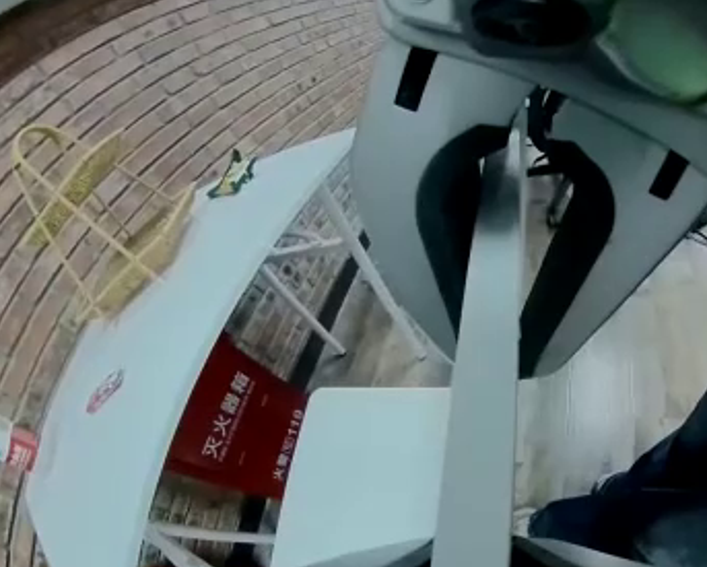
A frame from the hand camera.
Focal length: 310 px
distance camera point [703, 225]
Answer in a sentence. The estimated depth of point [703, 225] from the camera is 85.6 centimetres.
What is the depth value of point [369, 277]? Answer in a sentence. The camera is separated from point [369, 277] by 82.5 centimetres.
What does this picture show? A tilted view from a gripper camera shows a white table with a yellow basket and small items on it, beside a brick-patterned wall, with a red box and a white seat-like surface below.
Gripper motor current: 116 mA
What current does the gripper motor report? 116 mA
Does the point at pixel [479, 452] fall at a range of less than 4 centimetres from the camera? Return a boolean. False
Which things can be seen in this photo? White table, yellow basket, red box, brick-patterned wall, gripper parts, dark trousers
